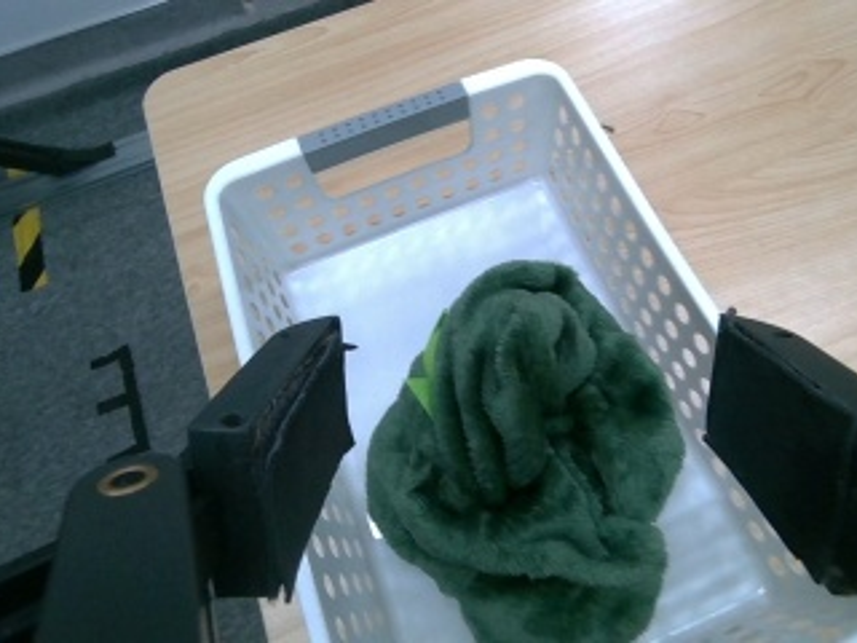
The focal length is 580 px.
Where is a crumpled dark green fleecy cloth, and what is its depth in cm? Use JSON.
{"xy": [531, 470], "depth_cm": 19.2}
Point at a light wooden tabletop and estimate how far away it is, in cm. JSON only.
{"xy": [839, 148], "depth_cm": 33.0}
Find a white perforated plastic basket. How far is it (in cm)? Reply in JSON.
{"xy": [384, 127], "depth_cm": 26.5}
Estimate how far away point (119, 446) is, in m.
0.912
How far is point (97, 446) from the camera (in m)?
0.914
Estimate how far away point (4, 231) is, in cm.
108.9
